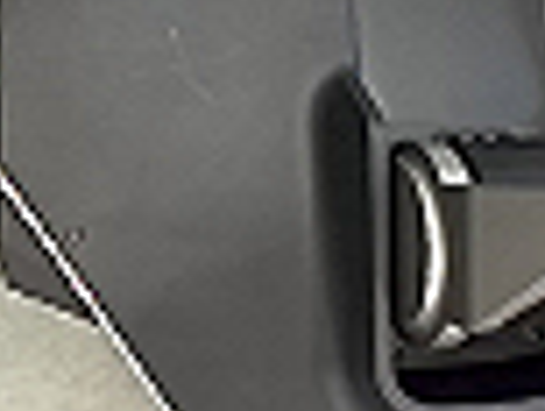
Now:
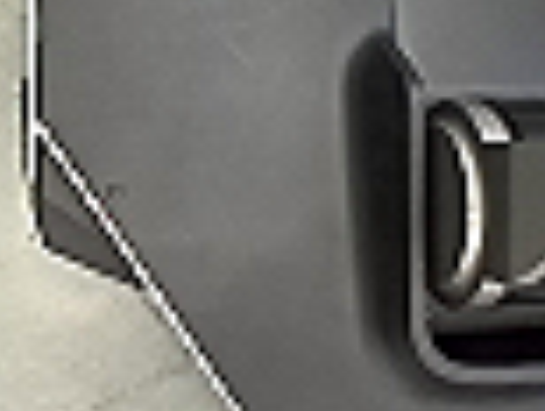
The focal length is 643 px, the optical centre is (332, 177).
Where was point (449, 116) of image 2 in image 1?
[412, 159]
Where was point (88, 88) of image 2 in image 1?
[46, 129]
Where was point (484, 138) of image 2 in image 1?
[443, 180]
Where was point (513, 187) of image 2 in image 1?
[472, 231]
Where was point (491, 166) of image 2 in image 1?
[451, 208]
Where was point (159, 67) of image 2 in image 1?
[119, 106]
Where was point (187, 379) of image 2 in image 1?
out of view
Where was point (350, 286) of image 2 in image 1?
[314, 327]
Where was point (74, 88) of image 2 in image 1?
[31, 129]
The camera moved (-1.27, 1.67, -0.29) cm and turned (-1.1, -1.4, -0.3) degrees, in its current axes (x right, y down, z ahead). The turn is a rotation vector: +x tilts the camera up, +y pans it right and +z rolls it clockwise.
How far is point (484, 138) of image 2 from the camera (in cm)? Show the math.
Match in image 1: (443, 180)
Lens distortion: small
With the camera's turn undone = (443, 180) rotated by (1.1, 1.4, 0.3) degrees = (459, 168)
Parallax in y = 168 - 138 = 30 px
Pixels from centre = 168 - 177 = -9 px
Depth = (focal length * move down - pixels from centre * move ahead) / parallax = (643 * 1.67 - (-9) * (-0.29)) / 30 = (1073.81 - 2.61) / 30 = 1071.2 / 30 = 35.7 cm
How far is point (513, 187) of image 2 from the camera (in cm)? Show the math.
Match in image 1: (472, 231)
Lens distortion: small
With the camera's turn undone = (472, 231) rotated by (1.1, 1.4, 0.3) degrees = (488, 220)
Parallax in y = 220 - 187 = 33 px
Pixels from centre = 220 - 177 = 43 px
Depth = (focal length * move down - pixels from centre * move ahead) / parallax = (643 * 1.67 - 43 * (-0.29)) / 33 = (1073.81 - (-12.47)) / 33 = 1086.28 / 33 = 32.9 cm
